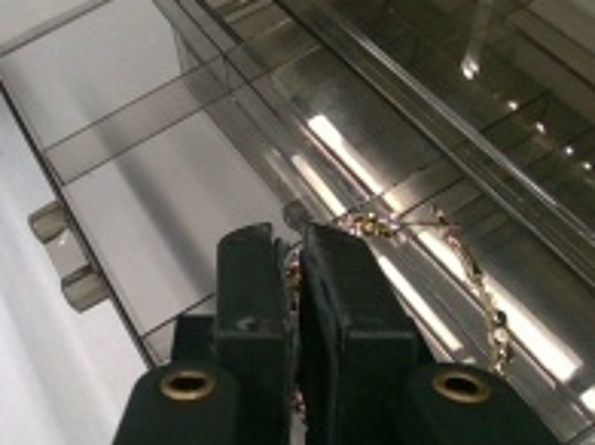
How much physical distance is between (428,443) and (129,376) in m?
0.196

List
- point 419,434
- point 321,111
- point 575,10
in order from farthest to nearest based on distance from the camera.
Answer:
point 575,10 → point 321,111 → point 419,434

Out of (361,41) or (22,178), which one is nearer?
(361,41)

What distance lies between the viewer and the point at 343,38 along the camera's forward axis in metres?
0.188

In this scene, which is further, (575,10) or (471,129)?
(575,10)

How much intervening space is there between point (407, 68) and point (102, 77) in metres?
0.202

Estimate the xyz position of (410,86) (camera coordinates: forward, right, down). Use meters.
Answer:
(0.176, 0.029, -0.035)

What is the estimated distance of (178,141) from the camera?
30.6cm

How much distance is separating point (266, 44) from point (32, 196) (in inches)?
5.28

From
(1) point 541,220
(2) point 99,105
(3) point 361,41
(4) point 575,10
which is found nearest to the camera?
(1) point 541,220

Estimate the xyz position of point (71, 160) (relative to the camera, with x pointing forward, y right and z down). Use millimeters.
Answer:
(202, -71, -20)

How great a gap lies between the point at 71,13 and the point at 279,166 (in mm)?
100

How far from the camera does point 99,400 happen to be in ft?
0.779

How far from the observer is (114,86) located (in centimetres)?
32.8

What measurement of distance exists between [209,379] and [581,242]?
105 mm

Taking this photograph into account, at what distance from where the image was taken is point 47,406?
23.6cm

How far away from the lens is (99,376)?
243 mm

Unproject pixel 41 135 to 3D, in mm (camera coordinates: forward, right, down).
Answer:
(312, -125, -42)

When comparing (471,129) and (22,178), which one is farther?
(22,178)

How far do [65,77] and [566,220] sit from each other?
0.265 m

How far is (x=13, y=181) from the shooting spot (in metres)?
0.296

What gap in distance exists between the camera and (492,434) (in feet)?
0.212

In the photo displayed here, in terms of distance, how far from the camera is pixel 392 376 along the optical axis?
2.95 inches
